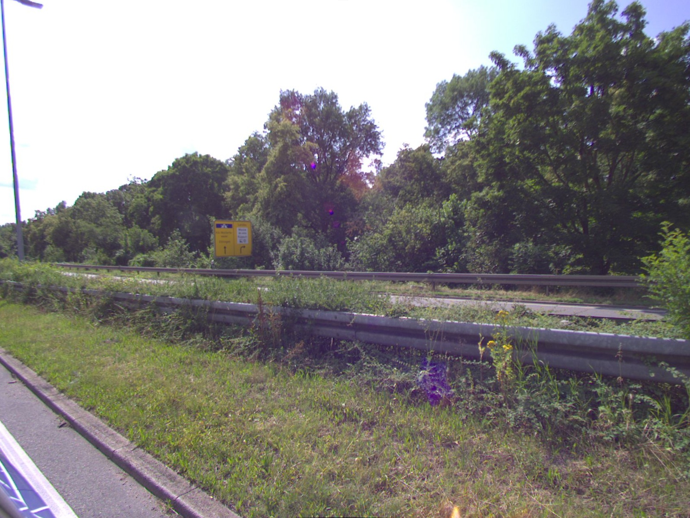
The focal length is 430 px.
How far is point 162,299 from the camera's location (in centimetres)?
734

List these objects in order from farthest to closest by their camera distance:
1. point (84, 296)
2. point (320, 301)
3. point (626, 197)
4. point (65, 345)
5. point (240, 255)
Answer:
point (240, 255), point (626, 197), point (84, 296), point (65, 345), point (320, 301)

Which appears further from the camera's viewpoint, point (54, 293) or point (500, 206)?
point (500, 206)

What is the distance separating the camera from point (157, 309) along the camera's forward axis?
24.4 ft

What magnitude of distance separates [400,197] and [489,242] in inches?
1187

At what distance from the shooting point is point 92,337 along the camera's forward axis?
749cm

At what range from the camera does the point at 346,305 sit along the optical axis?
468 centimetres

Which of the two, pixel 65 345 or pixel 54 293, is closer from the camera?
pixel 65 345

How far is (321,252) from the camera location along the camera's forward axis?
82.1 feet

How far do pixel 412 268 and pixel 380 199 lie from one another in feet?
120

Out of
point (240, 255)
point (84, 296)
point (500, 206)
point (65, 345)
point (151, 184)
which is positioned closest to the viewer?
point (65, 345)

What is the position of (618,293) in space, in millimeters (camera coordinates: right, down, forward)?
(8786, 1079, 13791)

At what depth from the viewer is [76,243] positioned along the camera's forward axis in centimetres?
6800

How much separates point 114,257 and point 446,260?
42353mm

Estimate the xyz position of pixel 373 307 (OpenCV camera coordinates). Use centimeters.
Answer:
(32, 53, 478)

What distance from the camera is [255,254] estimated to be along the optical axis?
28.6 m

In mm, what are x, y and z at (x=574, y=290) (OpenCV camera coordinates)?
(7291, 958, 13664)

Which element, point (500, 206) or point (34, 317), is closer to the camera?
point (34, 317)

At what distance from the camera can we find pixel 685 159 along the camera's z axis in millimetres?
12741

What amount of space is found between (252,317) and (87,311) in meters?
5.65

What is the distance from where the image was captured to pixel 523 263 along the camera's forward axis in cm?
1523

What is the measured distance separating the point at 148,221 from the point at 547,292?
76.2m

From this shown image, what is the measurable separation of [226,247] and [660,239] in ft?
72.8
